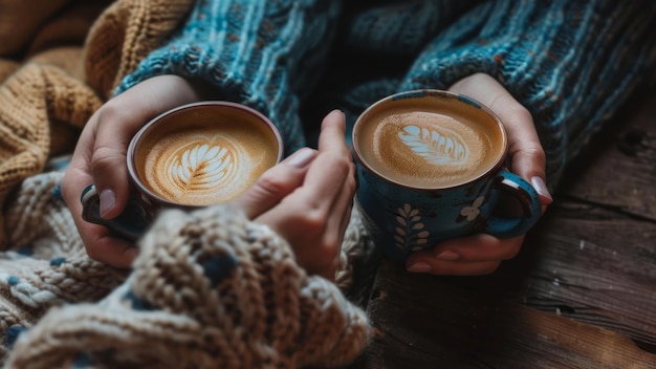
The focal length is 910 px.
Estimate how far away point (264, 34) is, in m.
0.666
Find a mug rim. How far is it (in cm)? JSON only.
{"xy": [180, 108], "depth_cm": 53.7}
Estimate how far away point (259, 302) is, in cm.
44.2
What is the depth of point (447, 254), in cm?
54.4
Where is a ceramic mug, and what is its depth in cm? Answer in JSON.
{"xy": [190, 161], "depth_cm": 53.6}
